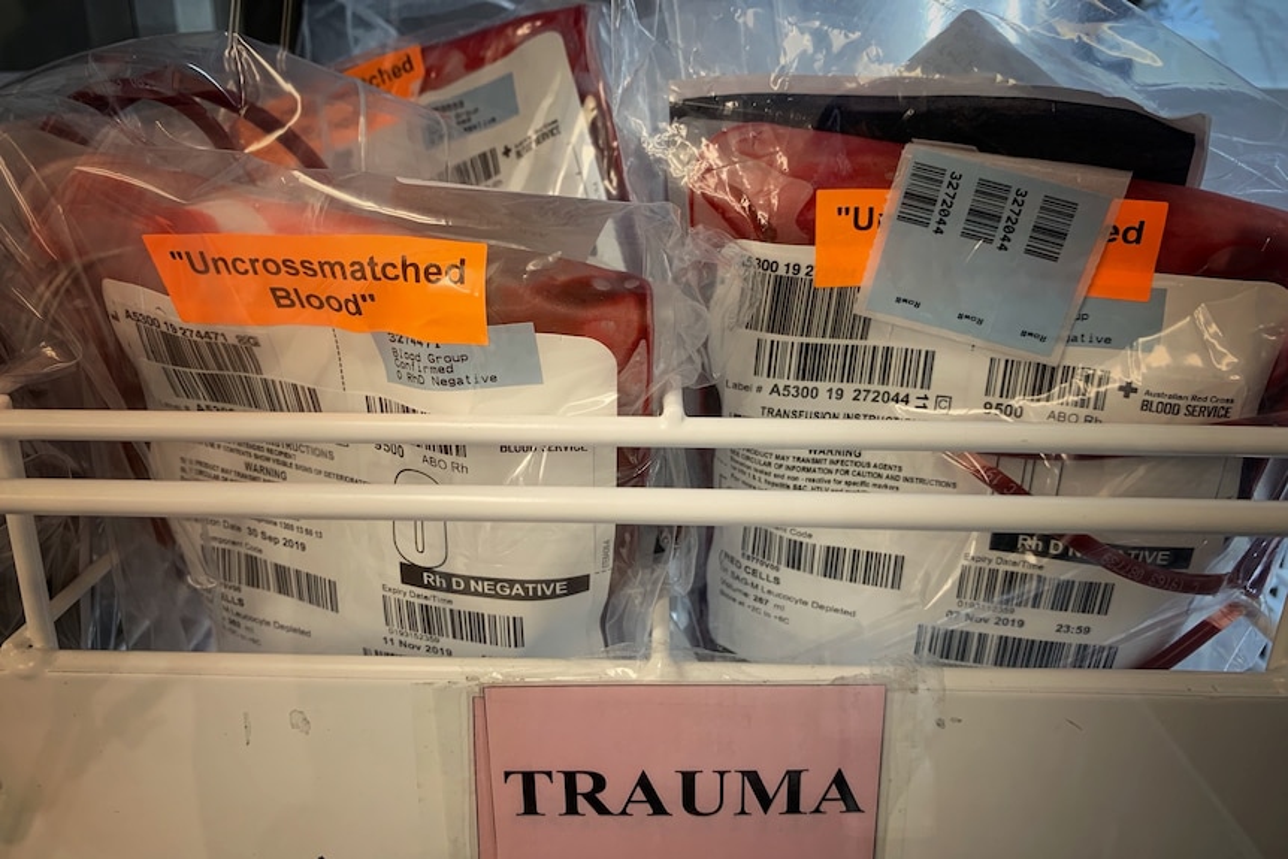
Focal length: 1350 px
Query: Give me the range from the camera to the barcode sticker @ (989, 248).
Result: Around 256 millimetres.
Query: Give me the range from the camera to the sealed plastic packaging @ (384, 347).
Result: Around 255 millimetres.
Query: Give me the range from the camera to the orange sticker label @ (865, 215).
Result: Around 258 millimetres.
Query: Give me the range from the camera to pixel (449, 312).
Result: Around 249 millimetres.
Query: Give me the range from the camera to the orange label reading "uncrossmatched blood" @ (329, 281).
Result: Around 251 millimetres.
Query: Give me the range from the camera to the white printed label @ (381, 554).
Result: Around 269 millimetres.
